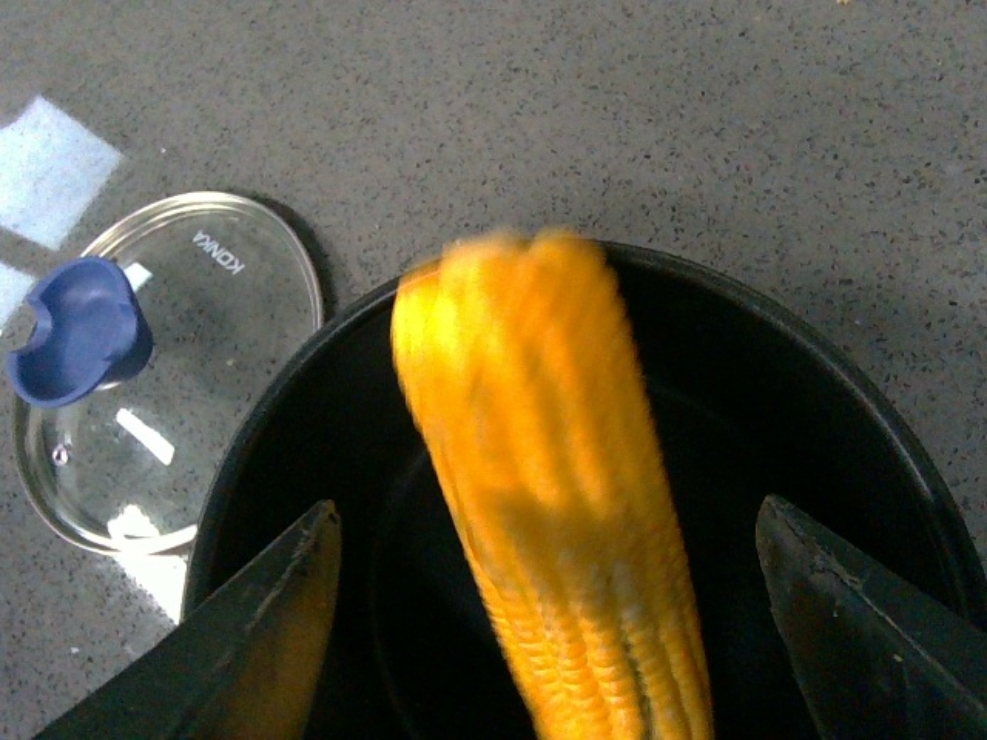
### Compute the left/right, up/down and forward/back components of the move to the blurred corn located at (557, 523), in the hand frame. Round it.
0cm right, 2cm down, 2cm forward

